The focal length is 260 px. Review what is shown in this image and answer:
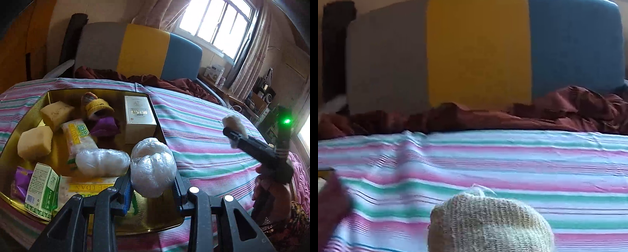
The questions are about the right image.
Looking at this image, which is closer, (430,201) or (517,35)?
(430,201)

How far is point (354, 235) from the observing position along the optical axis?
0.766ft

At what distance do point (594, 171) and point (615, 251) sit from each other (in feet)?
0.477

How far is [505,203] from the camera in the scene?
10.1 cm

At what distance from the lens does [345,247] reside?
0.706 ft

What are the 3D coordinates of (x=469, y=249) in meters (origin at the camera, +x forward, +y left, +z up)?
(0.086, 0.002, -0.044)

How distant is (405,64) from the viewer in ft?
3.174

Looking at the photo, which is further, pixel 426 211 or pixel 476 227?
pixel 426 211

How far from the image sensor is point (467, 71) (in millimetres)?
940

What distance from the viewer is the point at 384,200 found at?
28.7cm

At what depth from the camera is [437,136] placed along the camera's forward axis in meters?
0.451

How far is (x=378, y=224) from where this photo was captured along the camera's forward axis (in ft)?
0.808

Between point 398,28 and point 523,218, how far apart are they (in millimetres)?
1017

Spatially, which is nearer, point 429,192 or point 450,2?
point 429,192

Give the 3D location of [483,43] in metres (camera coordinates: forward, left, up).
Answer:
(0.918, -0.034, 0.308)

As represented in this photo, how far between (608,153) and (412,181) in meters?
0.293

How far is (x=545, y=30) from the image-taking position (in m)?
0.885

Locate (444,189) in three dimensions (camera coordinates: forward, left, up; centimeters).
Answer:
(29.5, 3.4, -7.3)

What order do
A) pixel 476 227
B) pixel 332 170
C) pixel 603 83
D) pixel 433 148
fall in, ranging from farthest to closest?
pixel 603 83 > pixel 433 148 > pixel 332 170 > pixel 476 227

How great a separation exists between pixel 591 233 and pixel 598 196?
0.214 feet

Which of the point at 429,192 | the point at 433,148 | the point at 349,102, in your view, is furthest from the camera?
the point at 349,102

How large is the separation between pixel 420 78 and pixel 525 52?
1.291 feet

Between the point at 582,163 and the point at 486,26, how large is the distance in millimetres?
718
